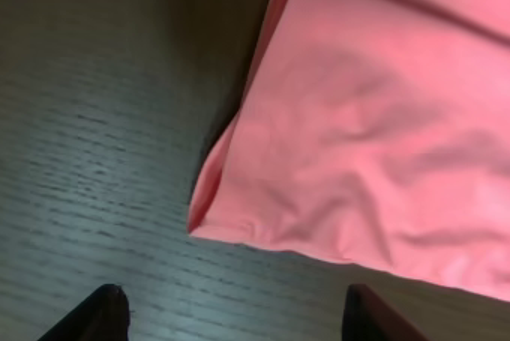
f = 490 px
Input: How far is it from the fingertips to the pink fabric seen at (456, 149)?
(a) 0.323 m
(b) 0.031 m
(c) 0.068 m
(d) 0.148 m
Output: (d)
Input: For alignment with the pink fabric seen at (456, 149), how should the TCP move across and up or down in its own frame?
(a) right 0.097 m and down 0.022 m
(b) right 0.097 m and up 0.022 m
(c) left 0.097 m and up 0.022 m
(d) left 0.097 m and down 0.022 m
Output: (a)
